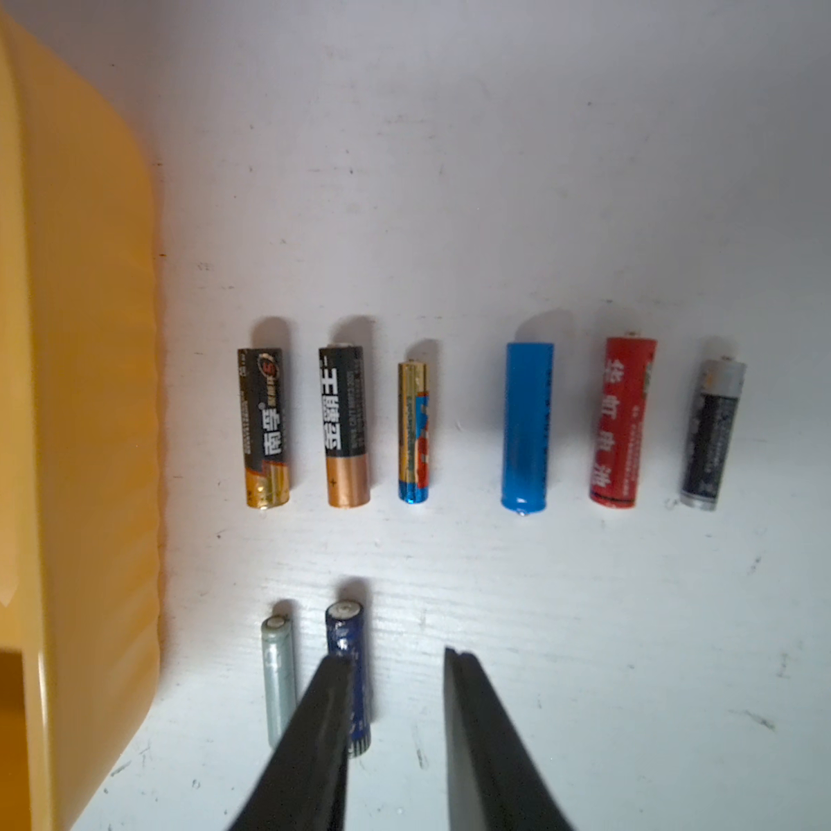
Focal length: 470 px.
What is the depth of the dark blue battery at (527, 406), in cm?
13.2
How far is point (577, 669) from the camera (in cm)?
15.8
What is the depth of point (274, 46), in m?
0.143
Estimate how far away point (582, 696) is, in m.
0.159
